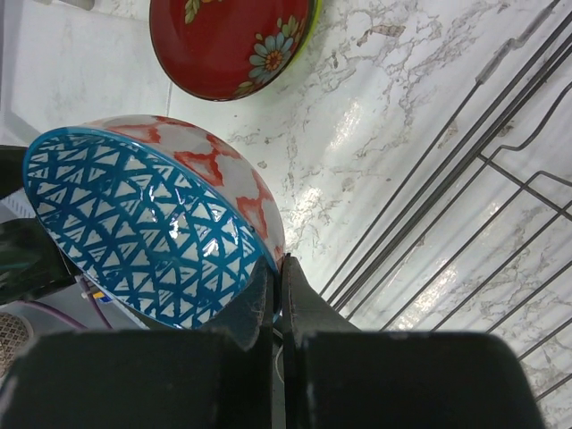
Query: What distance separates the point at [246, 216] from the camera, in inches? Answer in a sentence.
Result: From the lens, the point at [246, 216] is about 4.3 in away.
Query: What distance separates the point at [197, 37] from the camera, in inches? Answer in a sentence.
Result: From the lens, the point at [197, 37] is about 13.1 in away.
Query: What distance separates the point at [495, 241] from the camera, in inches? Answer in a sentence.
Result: From the lens, the point at [495, 241] is about 11.3 in away.
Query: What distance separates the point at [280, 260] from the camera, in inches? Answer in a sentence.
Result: From the lens, the point at [280, 260] is about 5.0 in away.
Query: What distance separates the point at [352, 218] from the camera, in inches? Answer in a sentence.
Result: From the lens, the point at [352, 218] is about 13.2 in away.
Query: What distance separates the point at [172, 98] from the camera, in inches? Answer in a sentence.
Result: From the lens, the point at [172, 98] is about 15.5 in away.
